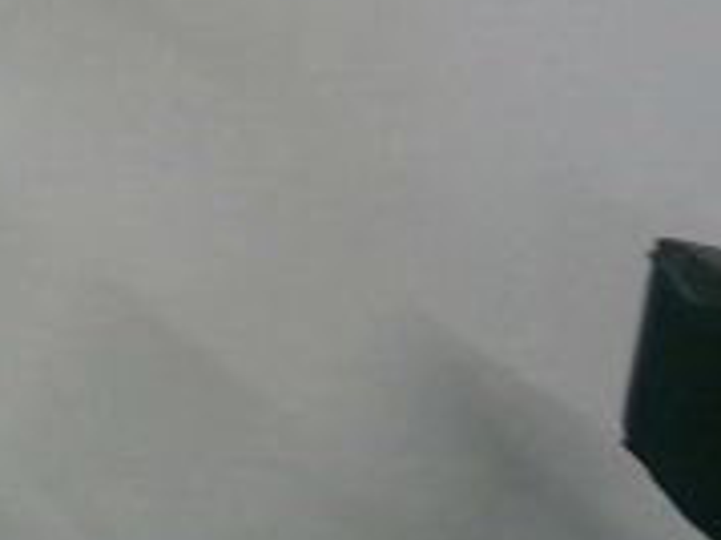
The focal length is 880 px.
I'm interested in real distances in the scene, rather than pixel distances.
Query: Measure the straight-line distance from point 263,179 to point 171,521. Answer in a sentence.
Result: That's roughly 52 millimetres.
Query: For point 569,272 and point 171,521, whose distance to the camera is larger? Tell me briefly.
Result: Point 569,272, by depth.
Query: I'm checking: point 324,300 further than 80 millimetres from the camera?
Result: yes
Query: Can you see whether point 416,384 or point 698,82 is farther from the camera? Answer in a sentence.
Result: Point 698,82 is further away.
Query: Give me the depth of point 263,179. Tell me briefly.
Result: Looks like 133 millimetres.
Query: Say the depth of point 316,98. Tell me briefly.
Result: Roughly 139 millimetres from the viewpoint.
